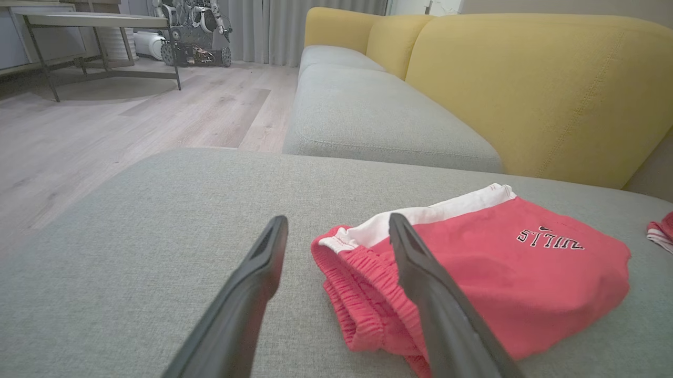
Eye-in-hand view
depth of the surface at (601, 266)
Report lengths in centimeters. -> I'd say 19.7 centimeters.
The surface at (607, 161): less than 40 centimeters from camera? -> No
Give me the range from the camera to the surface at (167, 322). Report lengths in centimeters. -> That's 17.5 centimeters.
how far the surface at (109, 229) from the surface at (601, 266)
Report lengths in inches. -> About 17.3 inches.
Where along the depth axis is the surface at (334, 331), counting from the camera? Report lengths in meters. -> Somewhere near 0.182 meters.
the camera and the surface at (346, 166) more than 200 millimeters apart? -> Yes
